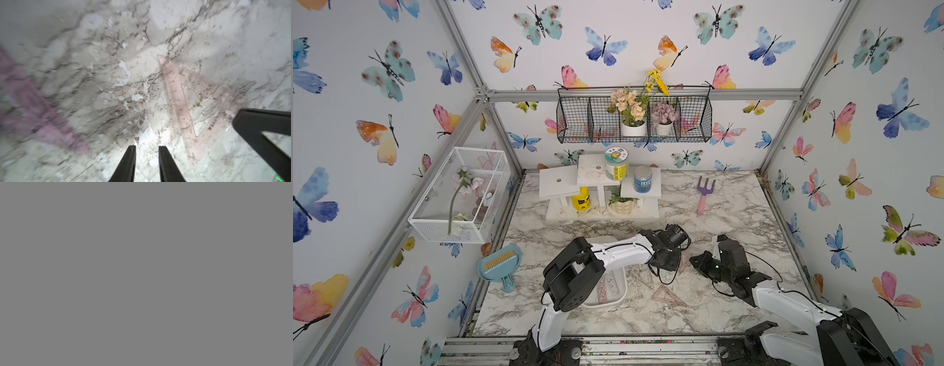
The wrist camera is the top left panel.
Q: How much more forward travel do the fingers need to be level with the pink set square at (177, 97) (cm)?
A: 5.1 cm forward.
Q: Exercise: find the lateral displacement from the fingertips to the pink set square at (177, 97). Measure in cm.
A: Roughly 4.0 cm to the right for the pink set square at (177, 97).
